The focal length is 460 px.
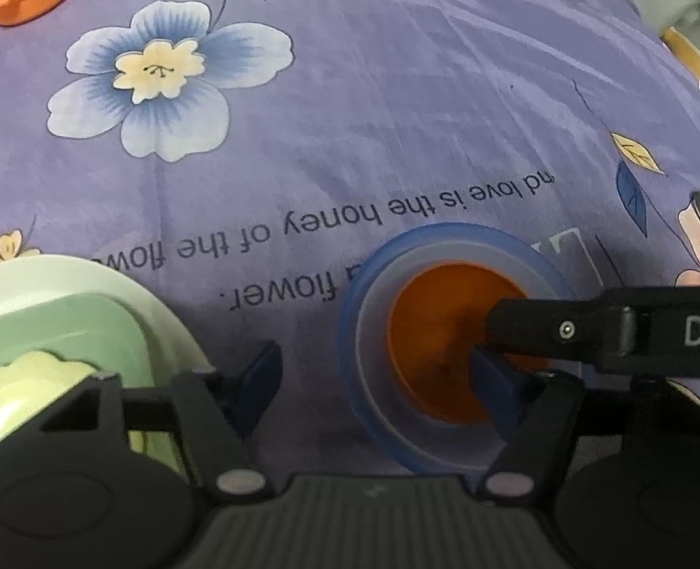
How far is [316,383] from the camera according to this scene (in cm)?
18.9

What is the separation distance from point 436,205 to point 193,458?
0.645ft

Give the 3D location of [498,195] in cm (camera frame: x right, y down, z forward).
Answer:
(8.5, -5.0, 24.8)

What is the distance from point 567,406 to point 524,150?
0.741 ft

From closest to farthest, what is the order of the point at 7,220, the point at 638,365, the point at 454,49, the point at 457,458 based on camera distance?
the point at 638,365
the point at 457,458
the point at 7,220
the point at 454,49

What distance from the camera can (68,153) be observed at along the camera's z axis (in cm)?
22.1

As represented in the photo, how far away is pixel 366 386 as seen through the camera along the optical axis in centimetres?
14.8

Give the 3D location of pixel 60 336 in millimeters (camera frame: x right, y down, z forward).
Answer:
(-124, 25, 167)

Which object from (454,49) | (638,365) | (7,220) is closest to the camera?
(638,365)

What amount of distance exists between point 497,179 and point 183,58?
220 mm

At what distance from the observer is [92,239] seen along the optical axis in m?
0.201

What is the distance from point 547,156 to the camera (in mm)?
269

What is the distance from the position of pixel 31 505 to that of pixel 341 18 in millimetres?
350

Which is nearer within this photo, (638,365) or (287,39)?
(638,365)

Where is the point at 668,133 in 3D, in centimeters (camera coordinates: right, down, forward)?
(27.6, -12.5, 30.9)

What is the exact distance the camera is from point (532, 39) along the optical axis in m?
0.333

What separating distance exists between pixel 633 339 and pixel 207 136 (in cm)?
23.0

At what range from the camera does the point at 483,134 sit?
0.269 meters

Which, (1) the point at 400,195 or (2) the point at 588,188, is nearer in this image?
(1) the point at 400,195

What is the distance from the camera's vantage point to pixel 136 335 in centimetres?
16.8

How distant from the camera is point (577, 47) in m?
0.341

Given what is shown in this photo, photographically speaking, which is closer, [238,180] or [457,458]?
[457,458]

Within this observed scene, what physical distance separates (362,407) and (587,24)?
440mm
